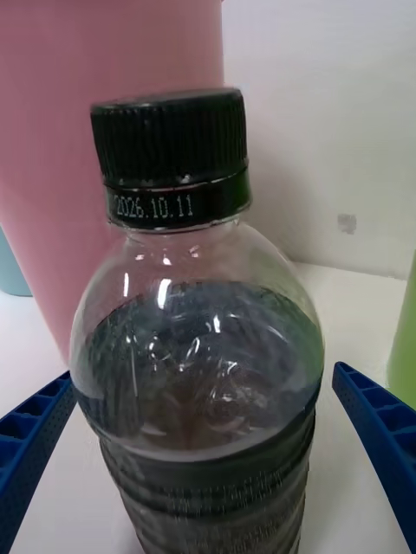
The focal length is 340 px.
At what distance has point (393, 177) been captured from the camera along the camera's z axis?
0.284m

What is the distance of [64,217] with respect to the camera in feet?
0.532

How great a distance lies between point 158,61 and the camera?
138 millimetres

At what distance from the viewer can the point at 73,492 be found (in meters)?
0.181

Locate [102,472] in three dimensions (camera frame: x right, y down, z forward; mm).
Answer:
(-57, 108, 189)

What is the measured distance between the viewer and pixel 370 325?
0.889 feet

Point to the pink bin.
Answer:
[52,130]

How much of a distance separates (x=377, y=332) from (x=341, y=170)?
144mm

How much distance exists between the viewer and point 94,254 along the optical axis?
17.3cm

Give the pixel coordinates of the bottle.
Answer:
(199, 347)

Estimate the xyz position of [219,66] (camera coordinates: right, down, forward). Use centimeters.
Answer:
(0.8, -10.9, 17.2)

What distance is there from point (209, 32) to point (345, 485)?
0.753ft

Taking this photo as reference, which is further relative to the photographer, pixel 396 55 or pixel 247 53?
pixel 247 53

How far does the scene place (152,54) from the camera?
13.6cm

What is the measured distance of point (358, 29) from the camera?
24.6 cm

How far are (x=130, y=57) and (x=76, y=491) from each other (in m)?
0.211

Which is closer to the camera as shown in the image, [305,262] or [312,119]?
[312,119]

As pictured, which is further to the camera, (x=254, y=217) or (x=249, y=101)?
(x=254, y=217)

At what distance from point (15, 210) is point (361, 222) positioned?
0.926 feet
